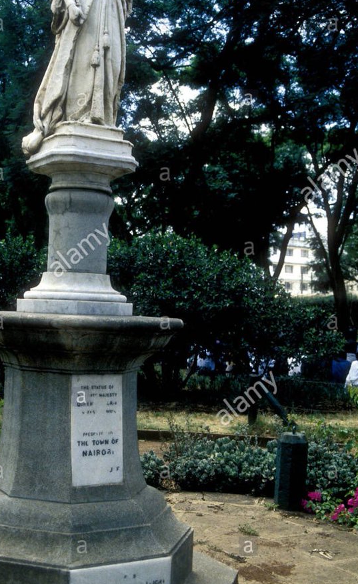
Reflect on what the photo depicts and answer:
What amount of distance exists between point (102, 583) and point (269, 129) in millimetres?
21290

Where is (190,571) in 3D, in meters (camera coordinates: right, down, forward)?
(0.07, 1.82, 4.90)

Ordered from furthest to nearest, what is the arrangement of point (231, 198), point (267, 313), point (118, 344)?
point (231, 198) → point (267, 313) → point (118, 344)

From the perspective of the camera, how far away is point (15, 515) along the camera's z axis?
4375mm

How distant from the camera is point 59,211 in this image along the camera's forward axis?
4.79 meters

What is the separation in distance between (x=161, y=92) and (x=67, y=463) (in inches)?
734

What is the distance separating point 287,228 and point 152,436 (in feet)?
43.9

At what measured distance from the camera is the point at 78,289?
4.67m

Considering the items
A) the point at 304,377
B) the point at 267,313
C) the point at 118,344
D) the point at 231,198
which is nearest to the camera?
the point at 118,344

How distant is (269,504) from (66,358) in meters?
3.73

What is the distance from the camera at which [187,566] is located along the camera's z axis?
190 inches

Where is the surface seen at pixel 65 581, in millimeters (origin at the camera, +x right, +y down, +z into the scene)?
(-630, 1599, 4135)

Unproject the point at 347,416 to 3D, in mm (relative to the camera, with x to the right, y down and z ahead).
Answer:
(3069, 2271, 13801)

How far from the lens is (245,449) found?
825 centimetres

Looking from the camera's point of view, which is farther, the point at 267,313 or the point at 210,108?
the point at 210,108

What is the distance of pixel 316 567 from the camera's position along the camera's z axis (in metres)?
5.62

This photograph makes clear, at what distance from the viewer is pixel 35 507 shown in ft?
14.4

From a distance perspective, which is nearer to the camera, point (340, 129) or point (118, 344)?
point (118, 344)

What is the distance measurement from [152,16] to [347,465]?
14.0 meters

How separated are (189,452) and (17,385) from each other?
384 cm

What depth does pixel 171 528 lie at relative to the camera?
15.7ft

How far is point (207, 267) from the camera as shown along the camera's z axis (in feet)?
45.2
